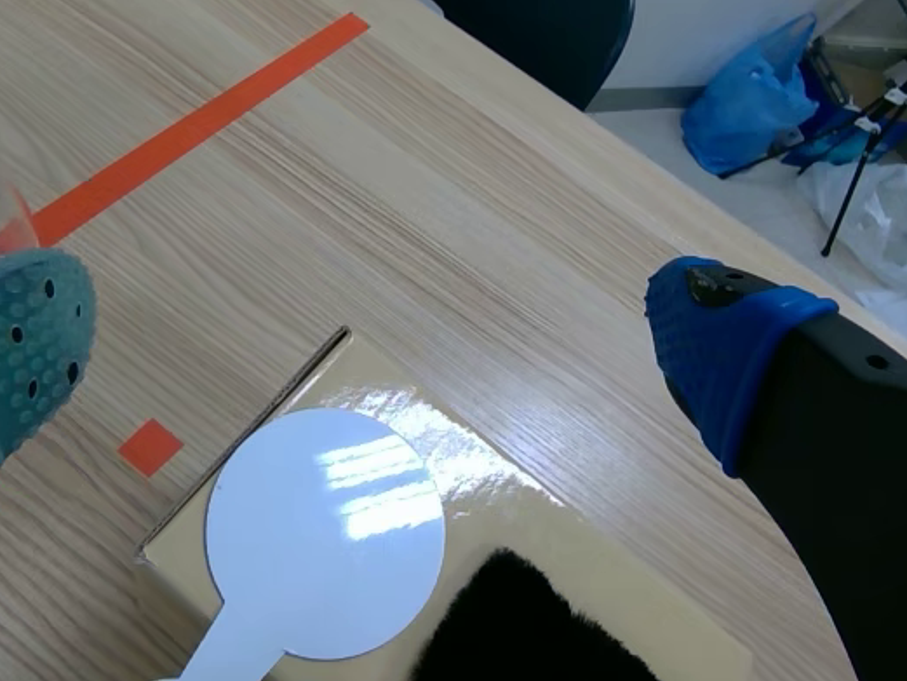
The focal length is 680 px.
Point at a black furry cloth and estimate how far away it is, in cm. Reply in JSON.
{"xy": [510, 629], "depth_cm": 19.2}
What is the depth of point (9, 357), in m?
0.09
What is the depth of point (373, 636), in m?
0.18
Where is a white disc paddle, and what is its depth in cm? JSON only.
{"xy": [324, 512], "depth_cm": 19.7}
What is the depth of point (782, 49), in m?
1.66
